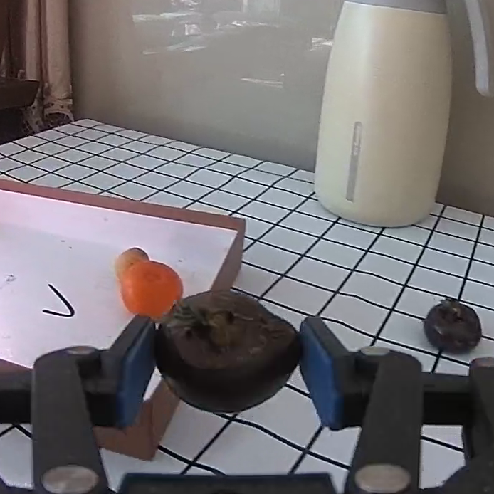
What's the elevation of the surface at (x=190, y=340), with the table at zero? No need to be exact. Roughly 147 millimeters
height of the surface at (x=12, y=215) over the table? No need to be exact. Roughly 18 millimeters
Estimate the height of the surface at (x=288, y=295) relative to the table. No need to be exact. Roughly 0 millimeters
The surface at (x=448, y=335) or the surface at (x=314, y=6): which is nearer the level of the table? The surface at (x=448, y=335)
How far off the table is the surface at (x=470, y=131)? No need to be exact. Roughly 83 millimeters
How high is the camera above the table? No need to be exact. Roughly 228 millimeters
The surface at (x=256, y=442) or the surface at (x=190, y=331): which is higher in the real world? The surface at (x=190, y=331)
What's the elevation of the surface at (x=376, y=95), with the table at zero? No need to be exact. Roughly 130 millimeters
